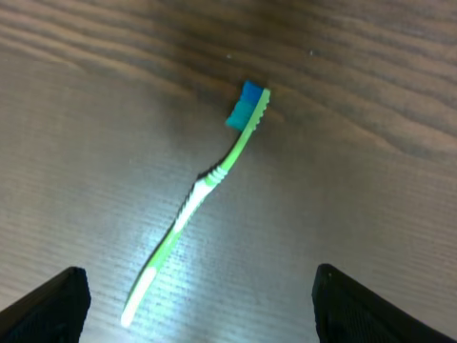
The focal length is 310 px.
Quick one: lateral offset from the jaws to the toothbrush? Reply in plain English.
Answer: The off-center distance of the toothbrush from the gripper centerline is 39 millimeters to the right.
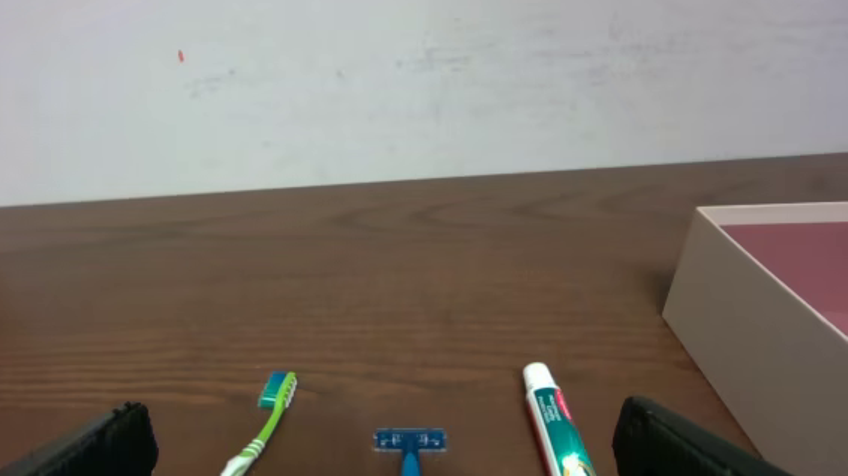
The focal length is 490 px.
Quick one: lateral offset from the jaws to the blue razor? Reply in plain English.
Answer: The off-center distance of the blue razor from the gripper centerline is 22 millimeters to the right.
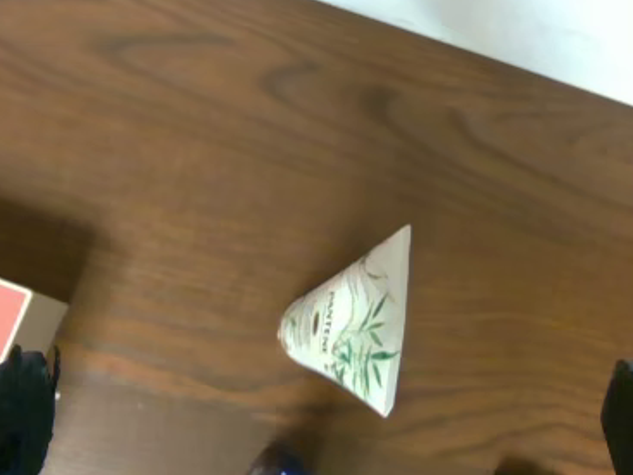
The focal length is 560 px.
Quick one: lateral offset from the jaws to the white leaf-printed tube near 340,334? Reply in plain English.
Answer: The off-center distance of the white leaf-printed tube near 340,334 from the gripper centerline is 6 millimeters to the right.
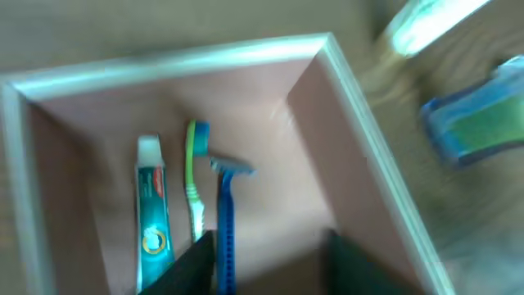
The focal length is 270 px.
Quick one: lateral offset from the jaws to the teal toothpaste tube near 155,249? Reply in plain English.
Answer: The off-center distance of the teal toothpaste tube from the gripper centerline is 75 millimeters to the left.
